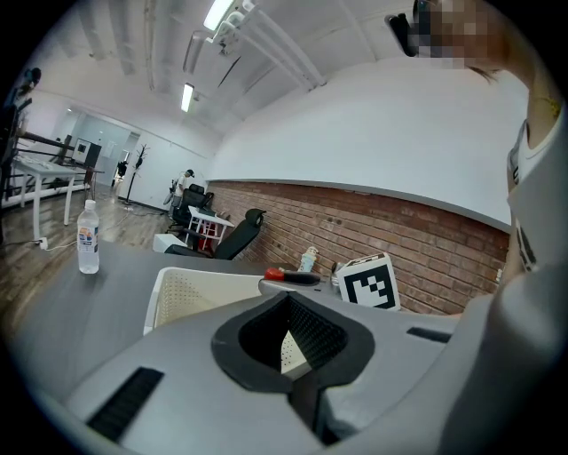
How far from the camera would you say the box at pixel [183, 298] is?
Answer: 9.9 inches.
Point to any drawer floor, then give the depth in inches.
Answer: Not in frame.
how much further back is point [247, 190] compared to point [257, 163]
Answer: 12.0 inches.
